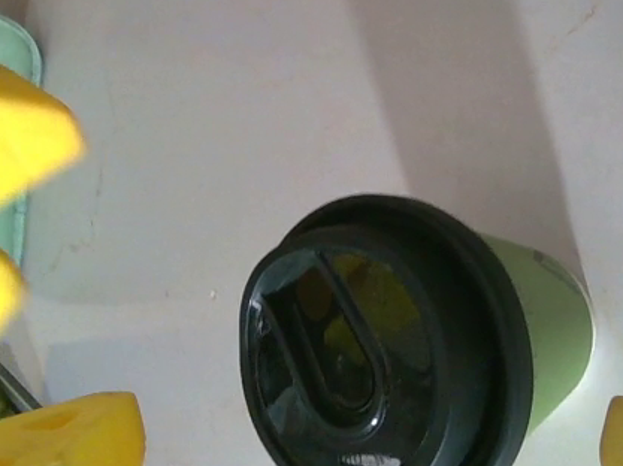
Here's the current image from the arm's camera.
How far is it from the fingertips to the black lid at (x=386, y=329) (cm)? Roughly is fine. That's about 5 cm.
